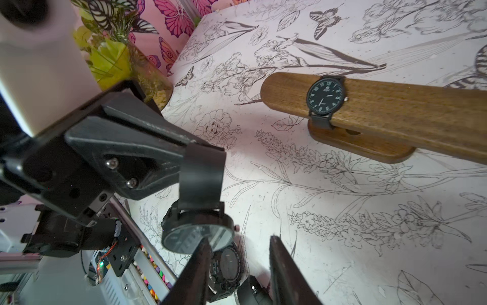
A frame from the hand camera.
Input: State whether the watch at [195, 229] appears left or right of the gripper.
Output: left
